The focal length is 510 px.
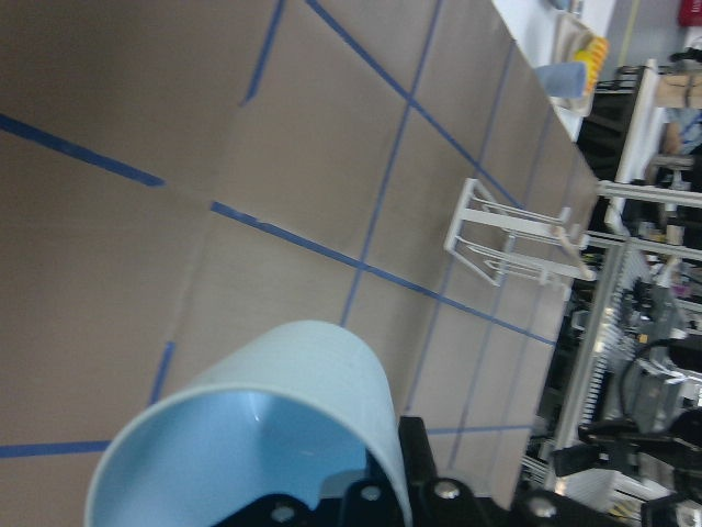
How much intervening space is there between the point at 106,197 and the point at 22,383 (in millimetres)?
159

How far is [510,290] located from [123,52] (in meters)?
0.953

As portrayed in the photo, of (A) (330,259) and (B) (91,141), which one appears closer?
(B) (91,141)

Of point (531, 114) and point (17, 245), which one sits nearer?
point (17, 245)

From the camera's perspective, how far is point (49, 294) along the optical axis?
39.9cm

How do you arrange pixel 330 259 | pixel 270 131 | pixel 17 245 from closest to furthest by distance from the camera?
pixel 17 245, pixel 270 131, pixel 330 259

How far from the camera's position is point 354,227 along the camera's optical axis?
0.676 metres

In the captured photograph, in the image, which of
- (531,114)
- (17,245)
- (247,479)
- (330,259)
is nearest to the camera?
(247,479)

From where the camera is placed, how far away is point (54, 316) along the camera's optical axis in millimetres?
405

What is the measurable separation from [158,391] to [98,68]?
29.2 centimetres

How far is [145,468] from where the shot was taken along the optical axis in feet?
0.486

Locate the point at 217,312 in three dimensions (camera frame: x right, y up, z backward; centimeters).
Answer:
(-14.6, -5.2, -52.9)

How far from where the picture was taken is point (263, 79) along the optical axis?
506mm

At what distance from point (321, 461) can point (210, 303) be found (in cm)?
34.8

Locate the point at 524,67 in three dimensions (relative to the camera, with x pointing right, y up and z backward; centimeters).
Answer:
(30.1, 35.5, -93.6)

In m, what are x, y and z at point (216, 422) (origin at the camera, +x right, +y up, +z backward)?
(-0.050, -0.055, -0.178)

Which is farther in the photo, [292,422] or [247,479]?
[292,422]

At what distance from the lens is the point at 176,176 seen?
0.458 metres

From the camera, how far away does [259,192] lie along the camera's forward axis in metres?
0.537

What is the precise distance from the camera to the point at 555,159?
116.2 centimetres

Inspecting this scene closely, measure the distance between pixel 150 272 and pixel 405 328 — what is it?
1.550 ft

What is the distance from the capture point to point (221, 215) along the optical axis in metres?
0.505

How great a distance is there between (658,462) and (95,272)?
0.498 meters
